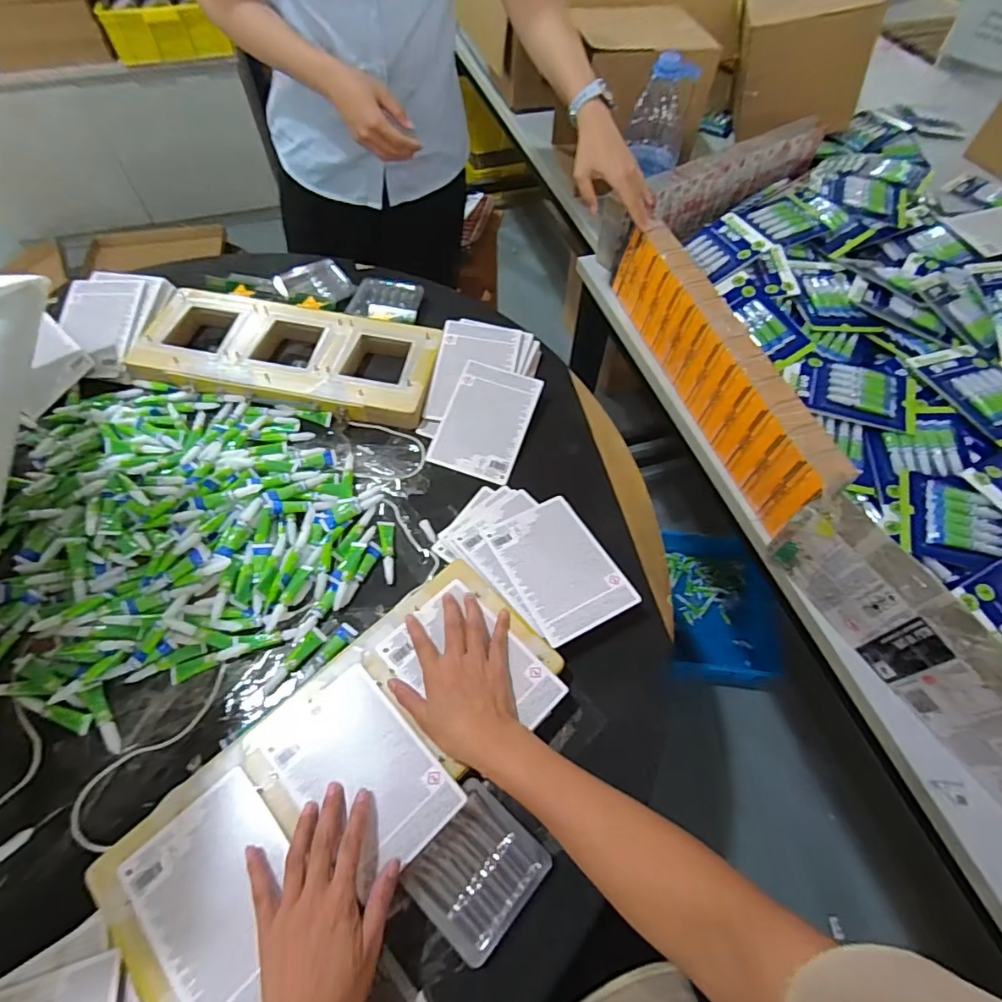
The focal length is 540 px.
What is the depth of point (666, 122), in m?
0.88
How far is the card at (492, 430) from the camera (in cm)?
74.4
